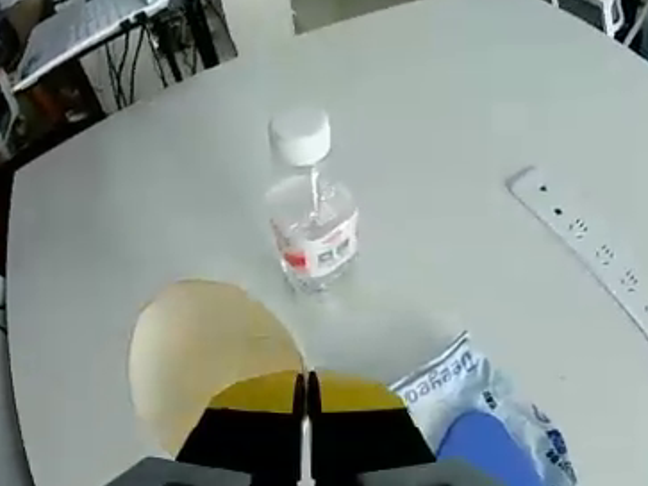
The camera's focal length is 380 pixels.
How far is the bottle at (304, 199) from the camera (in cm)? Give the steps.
Physical size ≈ 5.1 cm
Edge pixels: (268, 210), (346, 188)
Size in the image = √((346 − 268)² + (210 − 188)²) = 81 px
Distance from the camera = focal length × physical size / size in the image = 380 × 5.1 / 81 = 23.9 cm
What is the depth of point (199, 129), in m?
0.49
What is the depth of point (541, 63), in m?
0.52
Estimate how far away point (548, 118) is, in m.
0.43
